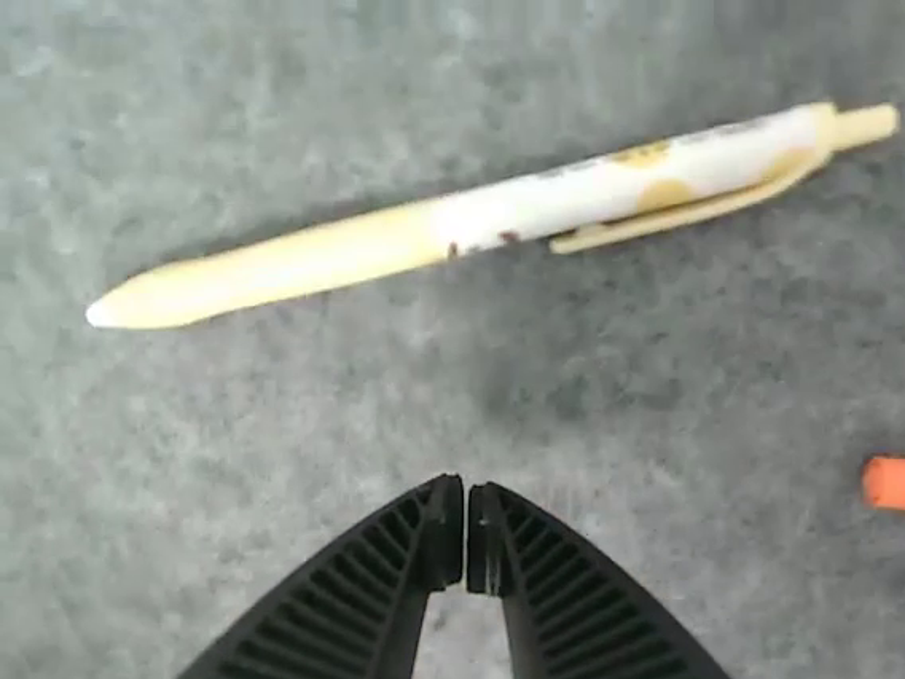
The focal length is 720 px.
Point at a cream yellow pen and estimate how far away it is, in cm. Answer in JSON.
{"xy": [477, 215], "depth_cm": 12.3}
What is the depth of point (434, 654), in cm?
15.0
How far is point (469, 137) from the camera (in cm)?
13.0
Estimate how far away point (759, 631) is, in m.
0.144
